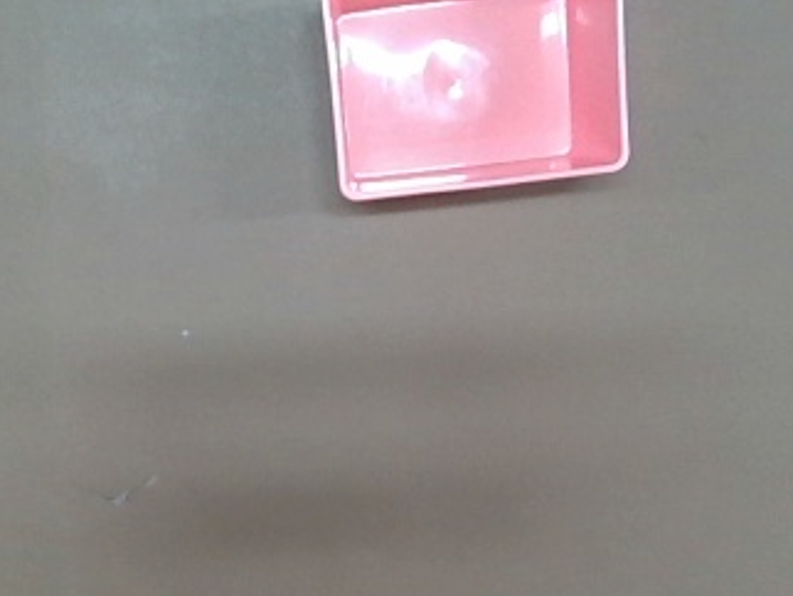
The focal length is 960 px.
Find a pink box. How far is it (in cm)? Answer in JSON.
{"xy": [474, 62], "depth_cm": 52.9}
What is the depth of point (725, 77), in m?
0.530
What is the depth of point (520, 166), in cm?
53.6
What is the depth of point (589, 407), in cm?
57.6
